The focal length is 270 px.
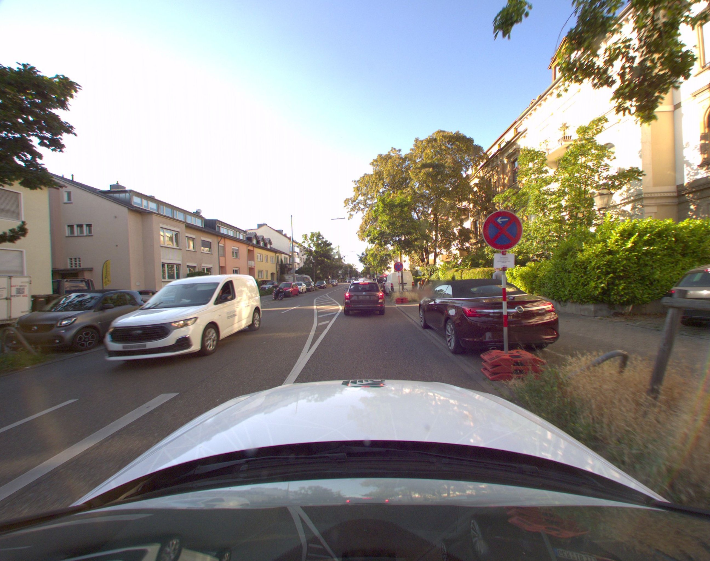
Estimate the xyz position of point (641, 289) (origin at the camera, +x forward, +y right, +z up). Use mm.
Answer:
(7702, 8175, -288)

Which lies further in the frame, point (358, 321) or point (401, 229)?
point (401, 229)

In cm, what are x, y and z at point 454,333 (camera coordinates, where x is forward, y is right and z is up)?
(502, 179, -101)

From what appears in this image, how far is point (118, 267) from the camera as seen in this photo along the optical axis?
2129 cm

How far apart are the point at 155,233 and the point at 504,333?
27689 mm

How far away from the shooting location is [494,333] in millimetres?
4498

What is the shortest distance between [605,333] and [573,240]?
3876 mm

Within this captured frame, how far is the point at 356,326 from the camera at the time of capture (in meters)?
8.44

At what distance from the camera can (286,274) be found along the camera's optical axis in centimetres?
6243

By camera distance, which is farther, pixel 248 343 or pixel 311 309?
pixel 311 309

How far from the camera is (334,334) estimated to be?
7364 millimetres

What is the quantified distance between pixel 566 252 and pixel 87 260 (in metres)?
31.3

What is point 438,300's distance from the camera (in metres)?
6.50

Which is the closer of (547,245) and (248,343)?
(248,343)

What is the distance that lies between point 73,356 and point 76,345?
497mm

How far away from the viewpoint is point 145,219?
73.9ft

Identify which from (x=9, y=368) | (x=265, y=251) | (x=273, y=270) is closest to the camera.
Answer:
(x=9, y=368)

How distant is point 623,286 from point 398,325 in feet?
21.2

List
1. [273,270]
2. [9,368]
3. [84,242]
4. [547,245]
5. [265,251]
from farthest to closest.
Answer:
[273,270] → [265,251] → [84,242] → [547,245] → [9,368]

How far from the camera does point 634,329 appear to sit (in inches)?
246

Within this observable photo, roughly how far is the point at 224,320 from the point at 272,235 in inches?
2579

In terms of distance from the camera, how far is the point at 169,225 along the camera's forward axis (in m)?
24.6

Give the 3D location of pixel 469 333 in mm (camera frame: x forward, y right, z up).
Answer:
(4481, 1853, -910)
